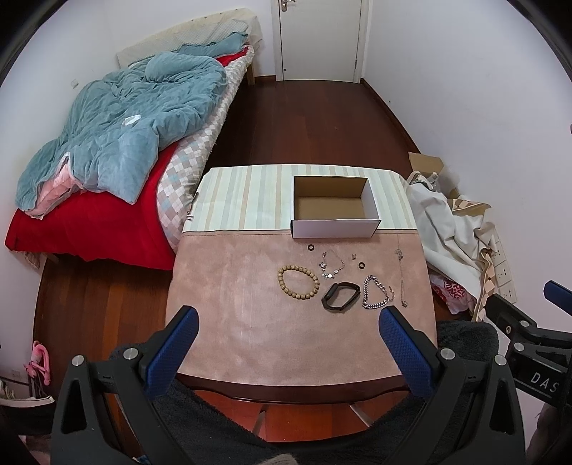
In the real scene, point (375,113) and point (110,164) are separated by 1917 millimeters, point to point.
The photo places point (457,154) at a depth of 808 millimeters.
Measured from the camera, the farther of point (419,259) and point (401,79) is point (401,79).
